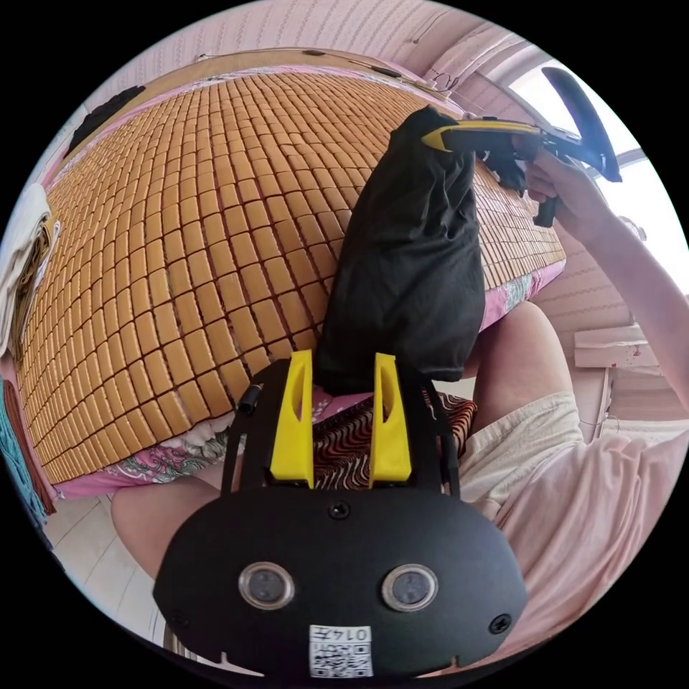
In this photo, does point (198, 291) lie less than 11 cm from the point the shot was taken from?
No
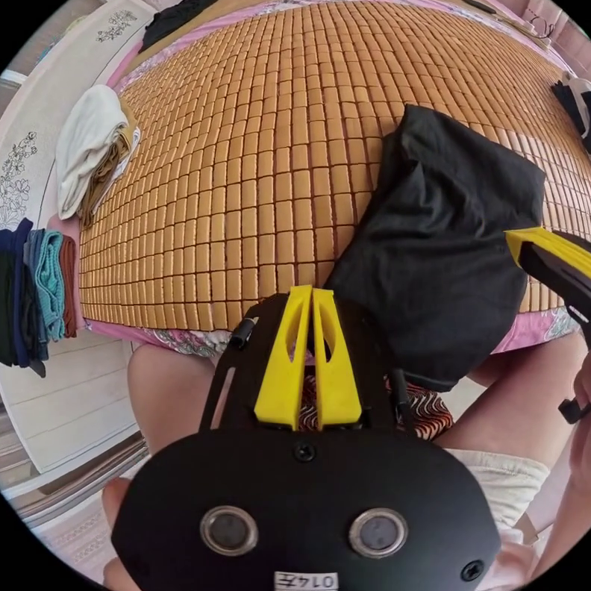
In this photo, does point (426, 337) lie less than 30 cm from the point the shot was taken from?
Yes
